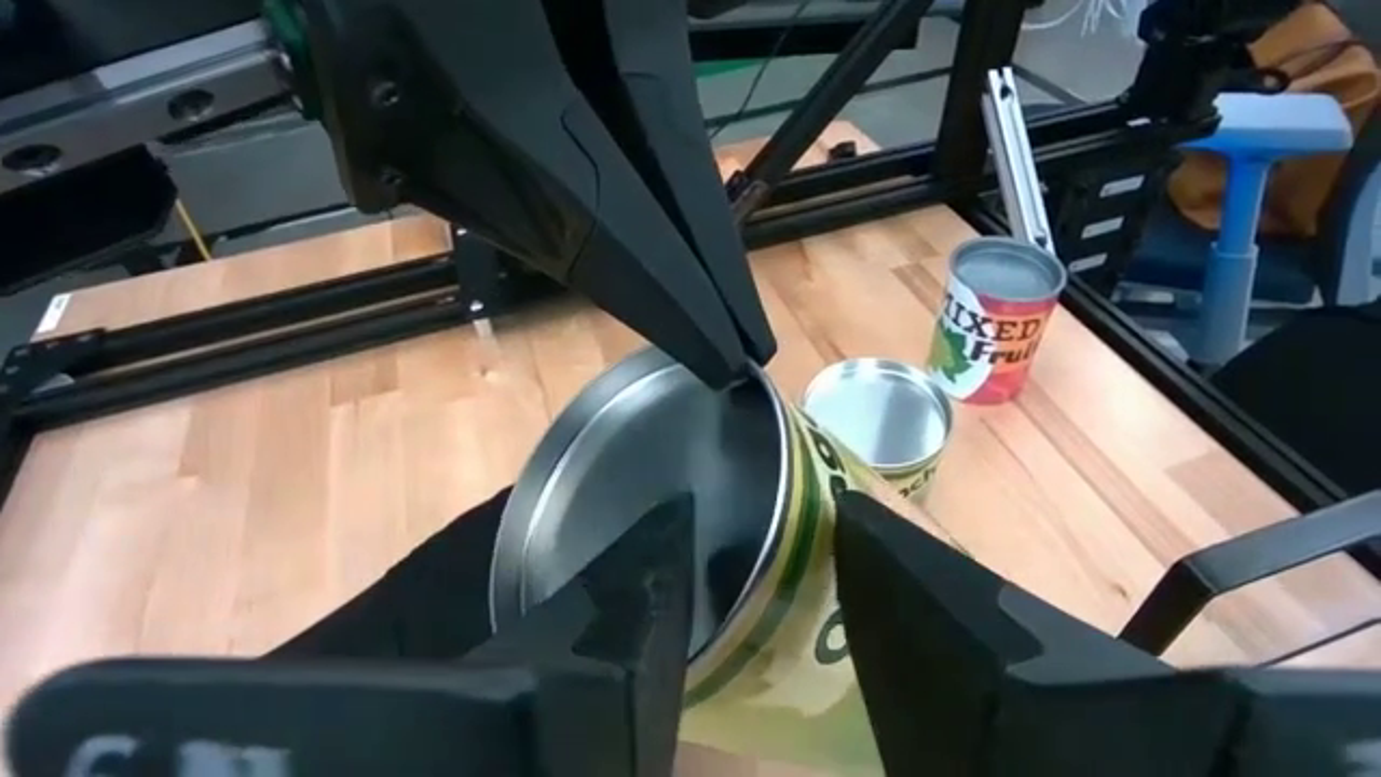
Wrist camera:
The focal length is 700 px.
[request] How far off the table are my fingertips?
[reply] 24.2 centimeters
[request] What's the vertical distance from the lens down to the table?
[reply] 33.6 centimeters
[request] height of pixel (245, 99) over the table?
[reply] 29.3 centimeters
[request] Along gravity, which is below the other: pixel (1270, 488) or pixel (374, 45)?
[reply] Pixel (1270, 488)
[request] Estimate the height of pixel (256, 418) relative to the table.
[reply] 0.0 centimeters
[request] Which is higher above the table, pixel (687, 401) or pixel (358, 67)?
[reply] Pixel (358, 67)
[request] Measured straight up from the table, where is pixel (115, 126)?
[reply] 29.5 centimeters
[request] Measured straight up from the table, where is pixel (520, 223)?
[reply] 26.7 centimeters
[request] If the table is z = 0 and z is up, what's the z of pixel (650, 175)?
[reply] 27.7 centimeters
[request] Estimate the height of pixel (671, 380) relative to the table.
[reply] 23.6 centimeters
